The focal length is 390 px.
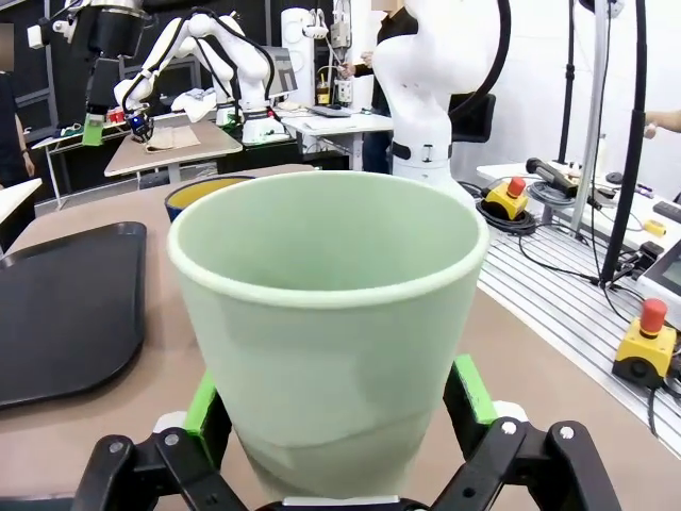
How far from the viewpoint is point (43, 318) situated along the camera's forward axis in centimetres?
31.1

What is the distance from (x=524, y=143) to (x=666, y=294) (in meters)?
2.418

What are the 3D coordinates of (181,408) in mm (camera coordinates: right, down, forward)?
(-108, 99, 233)

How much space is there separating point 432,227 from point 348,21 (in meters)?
4.867

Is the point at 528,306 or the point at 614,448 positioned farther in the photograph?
the point at 528,306

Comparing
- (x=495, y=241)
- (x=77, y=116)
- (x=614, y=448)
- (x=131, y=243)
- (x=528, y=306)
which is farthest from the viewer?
(x=77, y=116)

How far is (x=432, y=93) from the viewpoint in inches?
24.61

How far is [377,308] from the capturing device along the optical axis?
6.3 cm

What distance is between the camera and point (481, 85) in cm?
64.5

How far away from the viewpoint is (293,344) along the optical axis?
6.6 centimetres

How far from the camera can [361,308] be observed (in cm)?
6.2

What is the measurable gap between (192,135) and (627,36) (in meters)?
2.587

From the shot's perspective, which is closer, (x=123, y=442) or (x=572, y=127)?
(x=123, y=442)

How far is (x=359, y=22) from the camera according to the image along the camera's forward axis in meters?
3.974

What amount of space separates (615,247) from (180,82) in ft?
14.821

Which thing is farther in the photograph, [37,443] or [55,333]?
[55,333]

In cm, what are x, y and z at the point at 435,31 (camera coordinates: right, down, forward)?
(15.6, -37.8, 54.0)

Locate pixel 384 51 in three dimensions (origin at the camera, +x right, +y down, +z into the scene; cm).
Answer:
(8.4, -39.9, 65.3)

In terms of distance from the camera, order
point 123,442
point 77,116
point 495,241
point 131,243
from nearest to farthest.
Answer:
point 123,442, point 131,243, point 495,241, point 77,116

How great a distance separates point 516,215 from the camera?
84.5cm

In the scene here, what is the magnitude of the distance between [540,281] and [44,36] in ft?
2.770

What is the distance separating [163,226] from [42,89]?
14.609 feet

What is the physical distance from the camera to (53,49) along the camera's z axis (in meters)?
2.929
